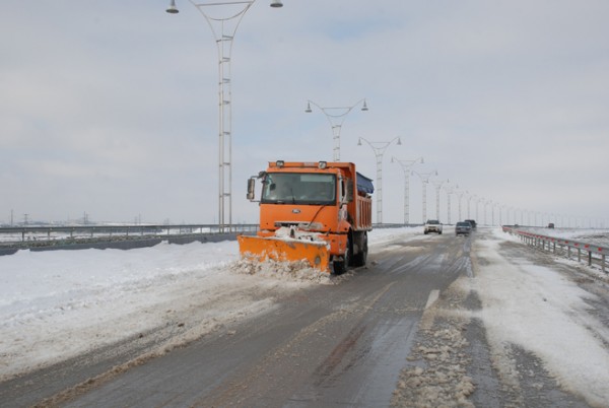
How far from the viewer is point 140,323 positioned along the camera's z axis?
764 centimetres

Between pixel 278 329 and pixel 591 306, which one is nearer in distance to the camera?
pixel 278 329

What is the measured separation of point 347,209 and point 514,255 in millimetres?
12631

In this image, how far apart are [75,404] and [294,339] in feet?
9.80

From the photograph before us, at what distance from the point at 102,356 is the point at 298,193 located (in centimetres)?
908

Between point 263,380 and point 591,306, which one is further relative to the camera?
point 591,306

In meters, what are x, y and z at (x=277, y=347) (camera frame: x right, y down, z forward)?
(-0.32, 1.71, 6.32)

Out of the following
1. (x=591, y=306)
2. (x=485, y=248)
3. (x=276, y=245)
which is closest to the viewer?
(x=591, y=306)

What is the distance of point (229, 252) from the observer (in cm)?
2294

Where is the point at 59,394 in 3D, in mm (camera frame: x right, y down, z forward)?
(-2110, 1638, 4574)

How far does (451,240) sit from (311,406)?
42.8m

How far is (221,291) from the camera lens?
10898 mm

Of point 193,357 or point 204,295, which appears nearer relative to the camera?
point 193,357

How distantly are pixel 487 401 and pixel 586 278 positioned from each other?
39.5 ft

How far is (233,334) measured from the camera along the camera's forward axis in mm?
7004

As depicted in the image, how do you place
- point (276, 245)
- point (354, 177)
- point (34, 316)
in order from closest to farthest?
point (34, 316) → point (276, 245) → point (354, 177)

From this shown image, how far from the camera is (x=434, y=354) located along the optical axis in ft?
19.6

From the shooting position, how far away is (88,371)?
5250 millimetres

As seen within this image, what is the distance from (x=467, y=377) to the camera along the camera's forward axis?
5.12 m

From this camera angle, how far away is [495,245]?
35719 millimetres

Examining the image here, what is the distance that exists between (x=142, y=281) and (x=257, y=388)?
8.42 metres

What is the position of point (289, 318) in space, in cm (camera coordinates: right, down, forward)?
(-23, 176, 821)

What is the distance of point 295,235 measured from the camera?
13.9 m
